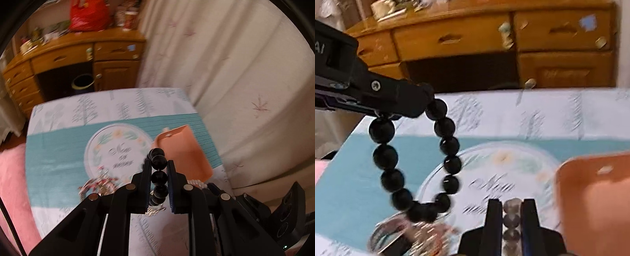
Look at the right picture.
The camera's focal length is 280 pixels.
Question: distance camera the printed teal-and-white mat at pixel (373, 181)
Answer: Estimated at 41.8 centimeters.

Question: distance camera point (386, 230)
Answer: Estimated at 32.4 centimeters.

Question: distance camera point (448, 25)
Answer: Estimated at 95.9 centimeters.

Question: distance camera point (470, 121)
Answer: Estimated at 48.3 centimeters.

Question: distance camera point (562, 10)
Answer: Estimated at 80.1 centimeters.

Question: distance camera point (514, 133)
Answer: Estimated at 43.0 centimeters.

